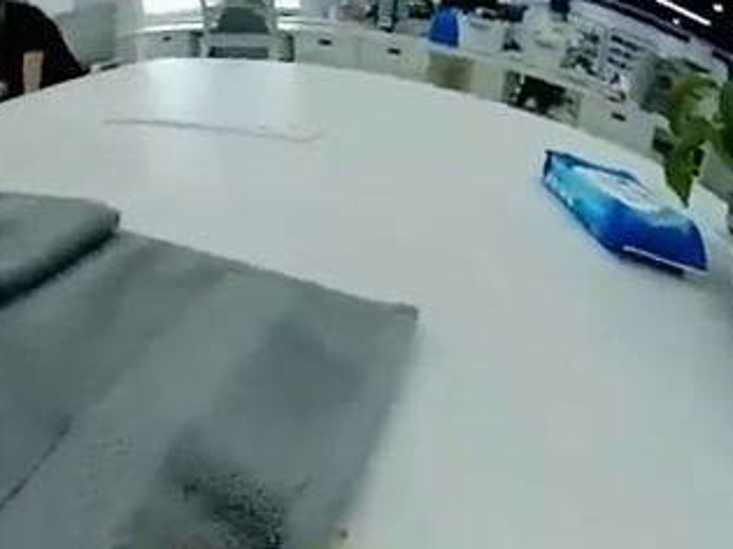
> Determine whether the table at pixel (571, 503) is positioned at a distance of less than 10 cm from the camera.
No
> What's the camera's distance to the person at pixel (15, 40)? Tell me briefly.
Around 142.1 cm.
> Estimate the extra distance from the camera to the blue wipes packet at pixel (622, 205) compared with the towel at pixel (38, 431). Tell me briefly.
Around 23.4 cm deeper.
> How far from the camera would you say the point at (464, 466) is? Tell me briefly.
Close to 16.3 cm.
